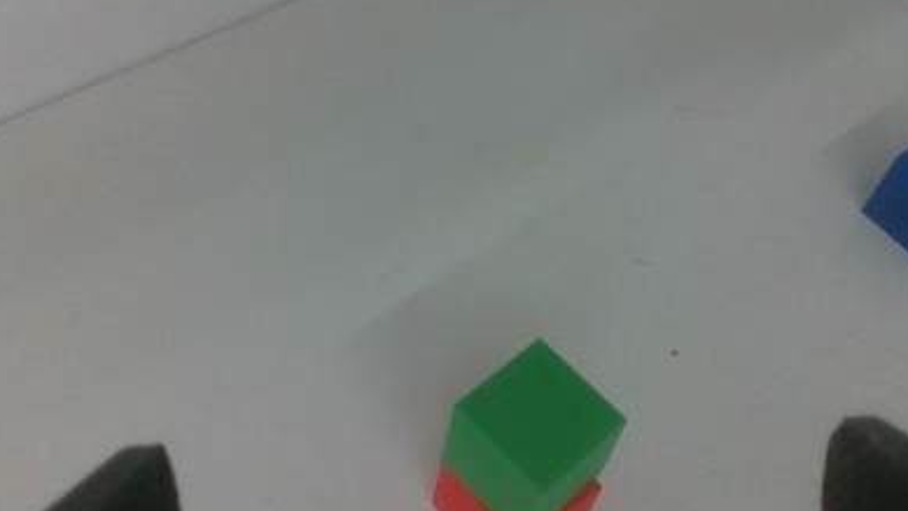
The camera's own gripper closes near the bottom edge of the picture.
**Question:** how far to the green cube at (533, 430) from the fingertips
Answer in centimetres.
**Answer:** Approximately 28.5 centimetres

